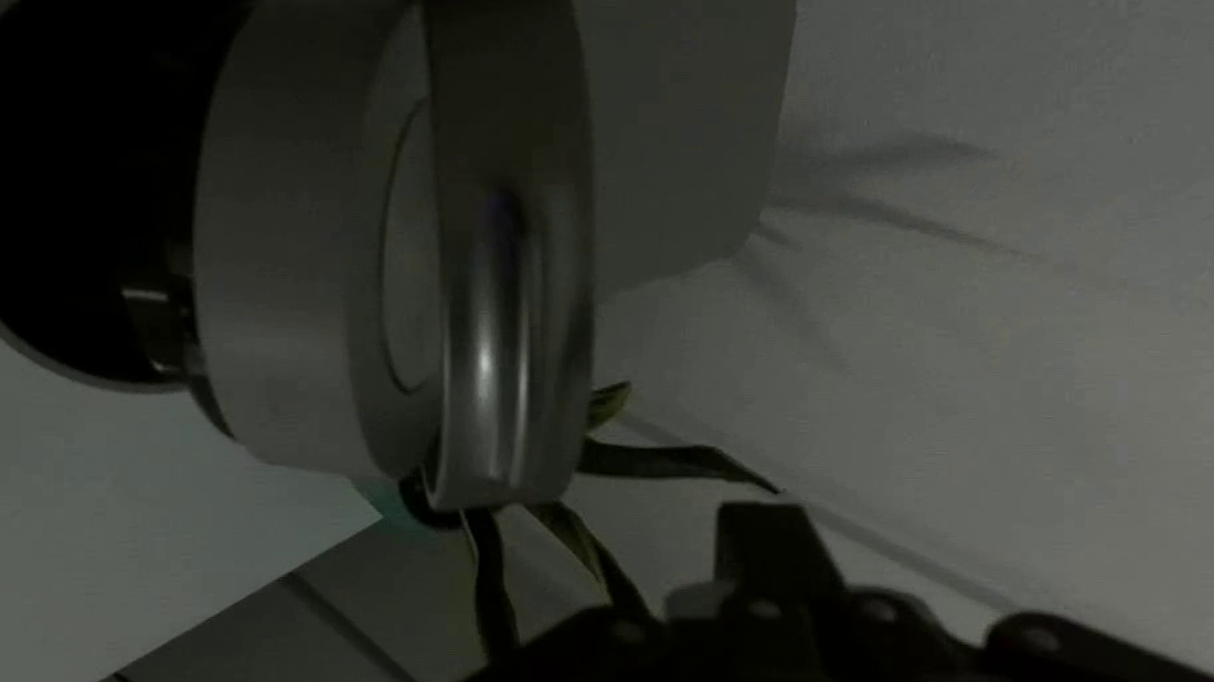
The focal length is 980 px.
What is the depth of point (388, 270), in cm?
19.6
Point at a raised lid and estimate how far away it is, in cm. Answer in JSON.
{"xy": [303, 243], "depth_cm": 17.8}
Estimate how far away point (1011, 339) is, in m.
0.67
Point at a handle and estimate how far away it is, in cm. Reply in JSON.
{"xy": [516, 269], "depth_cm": 17.9}
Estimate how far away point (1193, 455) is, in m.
0.61
